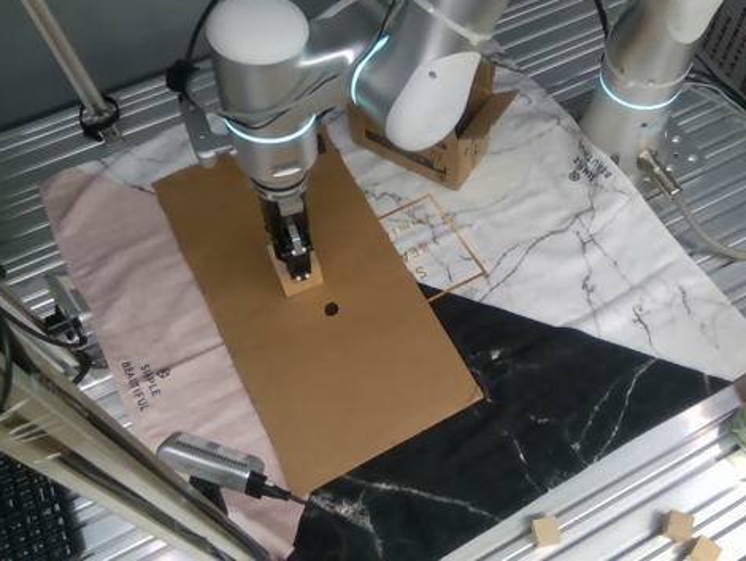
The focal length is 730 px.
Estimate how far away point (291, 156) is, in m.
0.815
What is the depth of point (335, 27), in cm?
72.1
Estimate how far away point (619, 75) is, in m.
1.055
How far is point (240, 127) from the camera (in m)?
0.772
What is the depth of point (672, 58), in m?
1.001
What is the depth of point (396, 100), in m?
0.720
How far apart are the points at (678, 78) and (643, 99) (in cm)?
5.5
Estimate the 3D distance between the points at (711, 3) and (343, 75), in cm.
50.1
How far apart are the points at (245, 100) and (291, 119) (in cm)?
5.4
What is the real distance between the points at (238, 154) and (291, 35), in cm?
18.7
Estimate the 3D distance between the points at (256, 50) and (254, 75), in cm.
3.2
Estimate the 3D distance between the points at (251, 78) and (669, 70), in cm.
59.6
